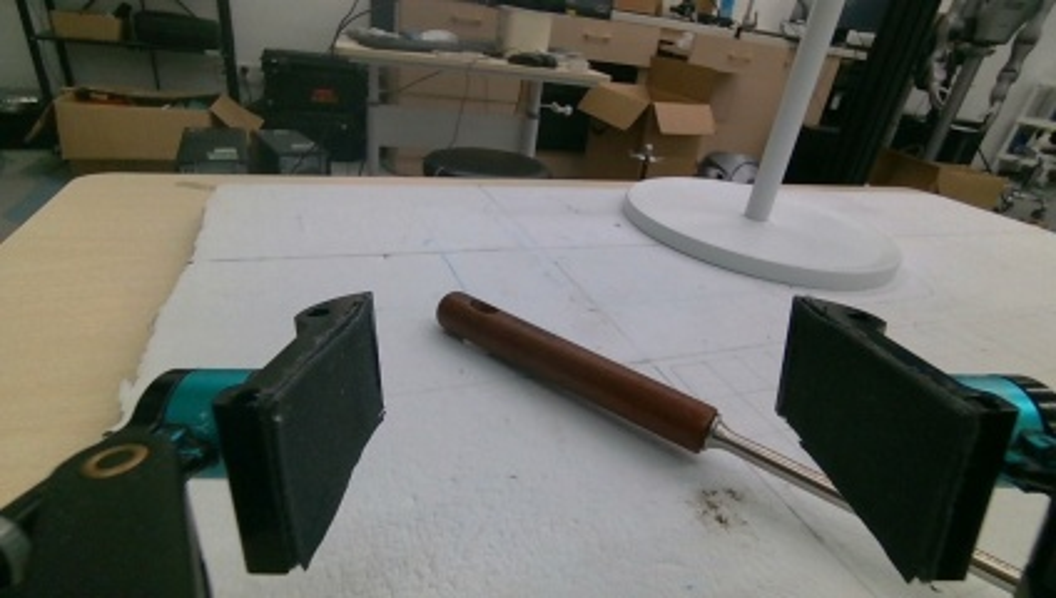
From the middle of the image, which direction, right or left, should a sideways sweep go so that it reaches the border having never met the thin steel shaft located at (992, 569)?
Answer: Left.
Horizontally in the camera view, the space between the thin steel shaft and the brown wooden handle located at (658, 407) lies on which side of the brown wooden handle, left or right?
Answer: Right.
